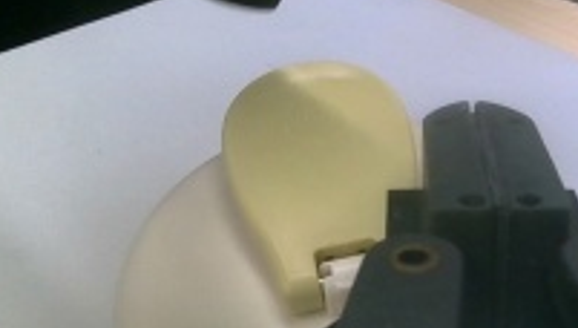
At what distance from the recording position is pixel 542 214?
73 mm

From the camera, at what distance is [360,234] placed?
3.44 inches

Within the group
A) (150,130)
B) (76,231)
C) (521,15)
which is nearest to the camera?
(76,231)

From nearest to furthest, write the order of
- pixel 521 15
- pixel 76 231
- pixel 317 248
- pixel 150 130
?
pixel 317 248 < pixel 76 231 < pixel 150 130 < pixel 521 15

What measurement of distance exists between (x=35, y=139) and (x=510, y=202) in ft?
1.098

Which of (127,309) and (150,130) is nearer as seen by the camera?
(127,309)

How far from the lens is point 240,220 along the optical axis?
0.097 meters

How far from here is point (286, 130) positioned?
0.102 m

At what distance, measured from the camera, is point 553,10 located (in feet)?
1.447

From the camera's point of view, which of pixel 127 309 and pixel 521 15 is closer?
pixel 127 309

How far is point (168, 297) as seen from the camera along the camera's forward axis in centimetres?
9.3

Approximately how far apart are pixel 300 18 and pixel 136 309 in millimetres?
370

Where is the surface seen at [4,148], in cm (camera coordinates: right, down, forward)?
(-14.7, -1.0, 36.6)

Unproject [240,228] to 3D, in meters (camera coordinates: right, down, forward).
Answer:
(-0.007, 0.009, 0.096)

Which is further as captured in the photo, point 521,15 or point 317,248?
point 521,15

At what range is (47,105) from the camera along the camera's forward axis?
39.7cm

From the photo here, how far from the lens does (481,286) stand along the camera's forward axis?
0.077 metres

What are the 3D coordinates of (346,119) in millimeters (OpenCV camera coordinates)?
(10, -7, 103)

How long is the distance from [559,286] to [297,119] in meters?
0.052

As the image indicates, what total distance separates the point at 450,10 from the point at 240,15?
0.151m

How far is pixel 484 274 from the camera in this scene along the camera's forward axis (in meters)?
0.076

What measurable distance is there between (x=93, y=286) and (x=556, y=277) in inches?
9.30
